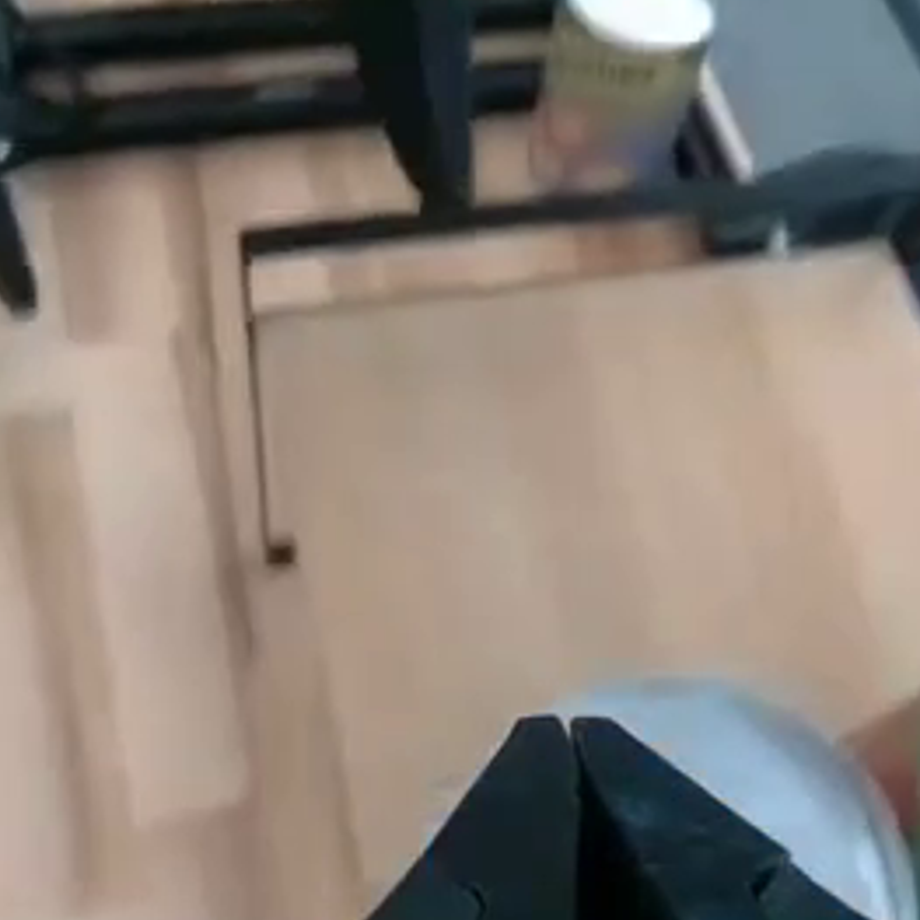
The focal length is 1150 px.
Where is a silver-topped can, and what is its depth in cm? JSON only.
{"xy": [634, 22], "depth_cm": 45.4}
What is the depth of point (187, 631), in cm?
42.6
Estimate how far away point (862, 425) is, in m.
0.321
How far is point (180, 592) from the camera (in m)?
0.432
